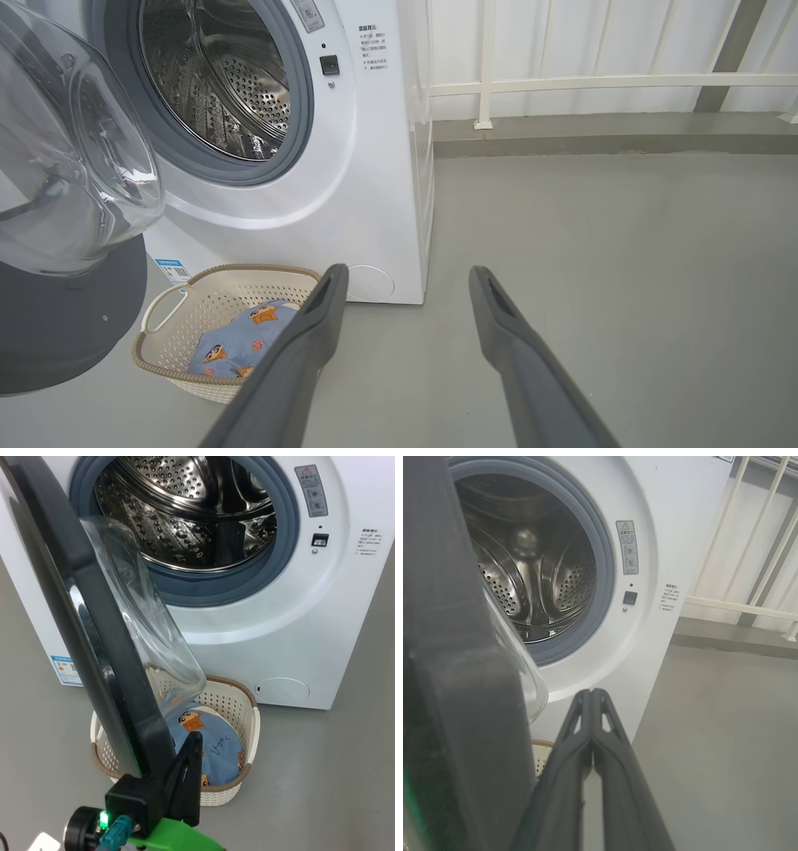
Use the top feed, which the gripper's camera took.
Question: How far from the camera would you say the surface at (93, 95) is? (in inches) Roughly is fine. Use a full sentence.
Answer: The camera is separated from the surface at (93, 95) by 12 inches.

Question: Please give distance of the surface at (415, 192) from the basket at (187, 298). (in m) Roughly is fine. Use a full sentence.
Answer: Measured in 3D, the distance from the surface at (415, 192) to the basket at (187, 298) is 0.45 metres.

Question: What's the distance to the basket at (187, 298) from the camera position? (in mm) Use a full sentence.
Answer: In this image, the depth of the basket at (187, 298) is roughly 550 millimetres.

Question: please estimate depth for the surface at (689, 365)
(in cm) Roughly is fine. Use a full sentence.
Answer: The surface at (689, 365) is at a depth of 46 centimetres.

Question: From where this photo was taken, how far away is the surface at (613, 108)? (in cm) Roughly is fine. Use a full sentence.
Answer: Measured from the camera, the surface at (613, 108) is 114 centimetres away.

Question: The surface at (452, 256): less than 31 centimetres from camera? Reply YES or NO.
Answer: NO

